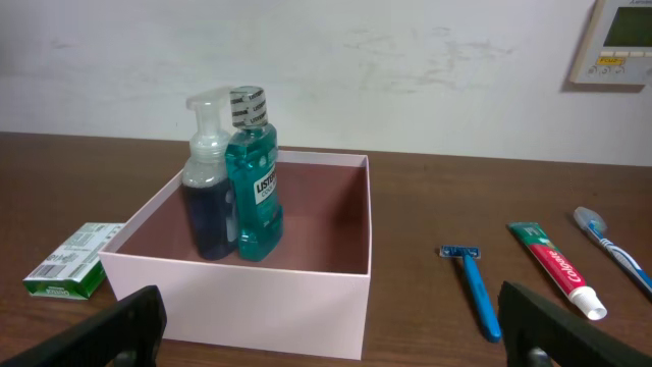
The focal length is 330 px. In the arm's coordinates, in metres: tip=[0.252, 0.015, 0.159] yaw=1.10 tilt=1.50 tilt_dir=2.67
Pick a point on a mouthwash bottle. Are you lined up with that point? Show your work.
Mouthwash bottle: pixel (252, 149)
Where the gripper would land, going straight down: below the picture
Offset right in the picture ~ -0.065 m
Offset up in the picture ~ 0.211 m
Picture right, in the arm's axes = (cos(yaw), sin(yaw)) = (cos(1.10), sin(1.10)) = (0.454, 0.891)
Picture up, in the arm's axes = (-sin(yaw), cos(yaw)) = (-0.891, 0.454)
Move = offset right * picture right + offset up * picture up = -0.065 * (0.454, 0.891) + 0.211 * (-0.891, 0.454) = (-0.218, 0.038) m
Target = tip + move = (0.252, 0.015) + (-0.218, 0.038) = (0.034, 0.053) m
Distance to move = sqrt((-0.218)**2 + 0.038**2) = 0.221 m
Lined up (within 0.02 m)? 0.221 >= 0.02, so no
